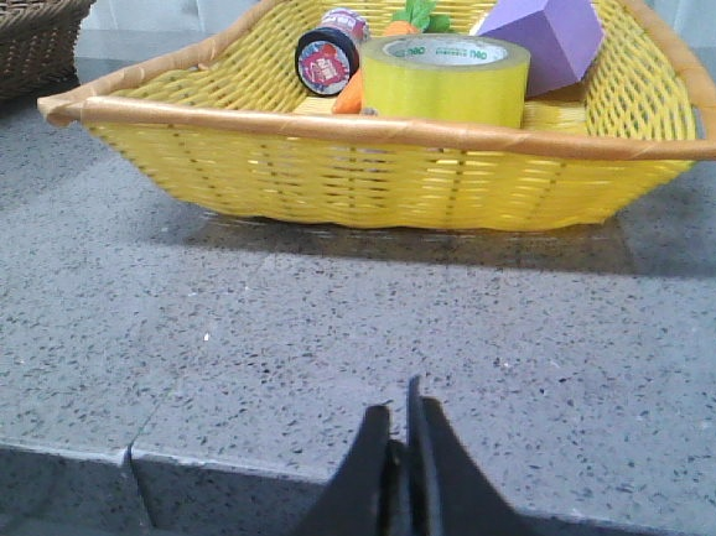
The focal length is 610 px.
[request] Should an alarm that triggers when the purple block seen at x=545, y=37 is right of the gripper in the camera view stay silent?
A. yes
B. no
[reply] B.
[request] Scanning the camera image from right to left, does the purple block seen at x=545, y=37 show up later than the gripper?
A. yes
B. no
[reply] B.
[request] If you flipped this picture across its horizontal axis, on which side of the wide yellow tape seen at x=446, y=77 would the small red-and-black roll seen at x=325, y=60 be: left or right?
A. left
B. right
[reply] A.
